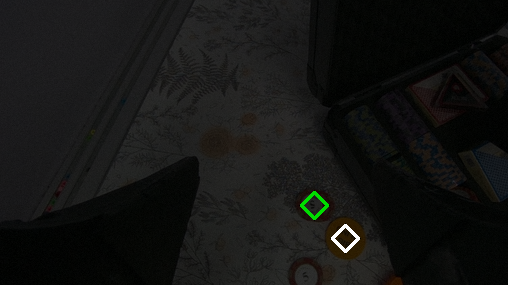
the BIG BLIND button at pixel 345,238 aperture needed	4.9 cm.
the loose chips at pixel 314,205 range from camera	36.4 cm.
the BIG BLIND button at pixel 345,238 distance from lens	35.2 cm.
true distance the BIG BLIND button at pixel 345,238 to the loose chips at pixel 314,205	5.4 cm.
